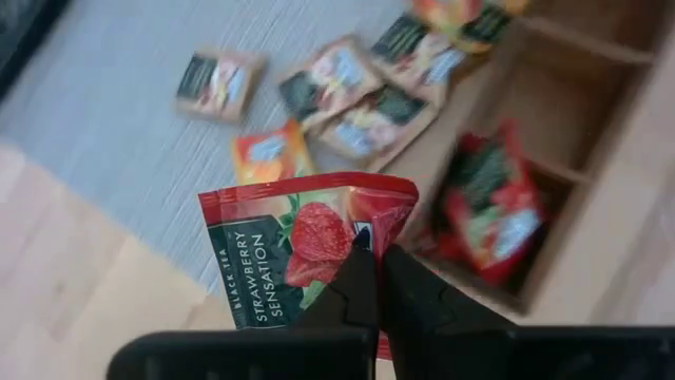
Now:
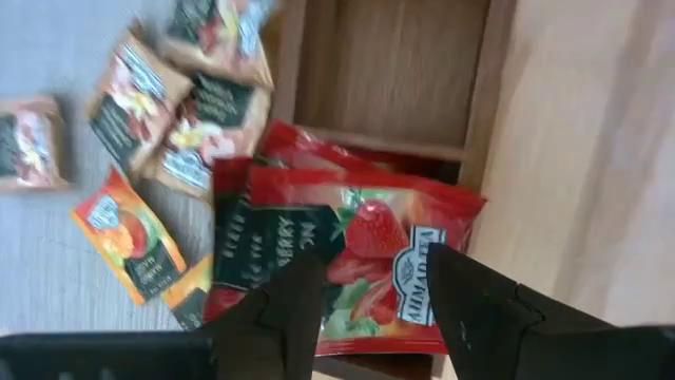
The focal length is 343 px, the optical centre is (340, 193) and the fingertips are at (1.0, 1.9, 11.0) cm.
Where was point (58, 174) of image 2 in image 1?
[239, 110]
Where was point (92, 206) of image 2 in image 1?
[255, 141]
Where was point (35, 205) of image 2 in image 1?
[197, 125]
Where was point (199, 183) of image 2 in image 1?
[359, 151]
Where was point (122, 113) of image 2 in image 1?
[312, 87]
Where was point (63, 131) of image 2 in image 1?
[254, 83]
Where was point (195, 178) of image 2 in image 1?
[356, 147]
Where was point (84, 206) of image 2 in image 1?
[248, 139]
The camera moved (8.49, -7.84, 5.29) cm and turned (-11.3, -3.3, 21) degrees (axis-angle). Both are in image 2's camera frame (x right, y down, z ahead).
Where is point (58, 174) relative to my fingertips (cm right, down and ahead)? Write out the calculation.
Same point in image 1: (239, 110)
Lens distortion: small
Corrected for the turn = (239, 110) rotated by (11.3, 3.3, -21) degrees = (218, 79)
Disparity in x = 218 - 58 = 160 px
Pixels from centre = 218 - 340 = -122 px
Depth = (focal length · move right - pixels from centre · move ahead) / disparity = (343 · 8.49 - (-122) · 5.29) / 160 = (2912.07 - (-645.38)) / 160 = 3557.45 / 160 = 22.2 cm
Right of the camera ≈ -18.5 cm
Down from the camera ≈ -1.3 cm
From the fingertips = (right, down, depth) - fingertips = (-18.5, -1.3, 22.2) - (1.0, 1.9, 11.0) = (-19.5, -3.2, 11.2) cm
Between the fingers? no
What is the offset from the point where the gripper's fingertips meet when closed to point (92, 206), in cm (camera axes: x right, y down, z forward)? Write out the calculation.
Same point in image 1: (255, 141)
Lens distortion: small
Corrected for the turn = (255, 141) rotated by (11.3, 3.3, -21) degrees = (247, 104)
Disparity in x = 247 - 92 = 155 px
Pixels from centre = 247 - 340 = -93 px
Depth = (focal length · move right - pixels from centre · move ahead) / disparity = (343 · 8.49 - (-93) · 5.29) / 155 = (2912.07 - (-491.97)) / 155 = 3404.04 / 155 = 22.0 cm
Right of the camera ≈ -16.2 cm
Down from the camera ≈ 0.8 cm
From the fingertips = (right, down, depth) - fingertips = (-16.2, 0.8, 22.0) - (1.0, 1.9, 11.0) = (-17.2, -1.1, 11.0) cm
Between the fingers? no
